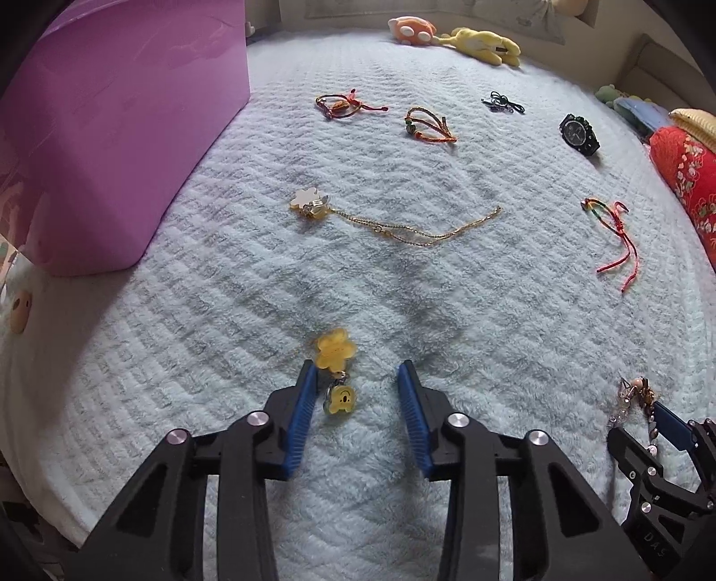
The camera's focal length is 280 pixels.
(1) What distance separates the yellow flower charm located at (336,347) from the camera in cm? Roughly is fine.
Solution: 12 centimeters
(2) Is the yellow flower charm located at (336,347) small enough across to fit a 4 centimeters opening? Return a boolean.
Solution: True
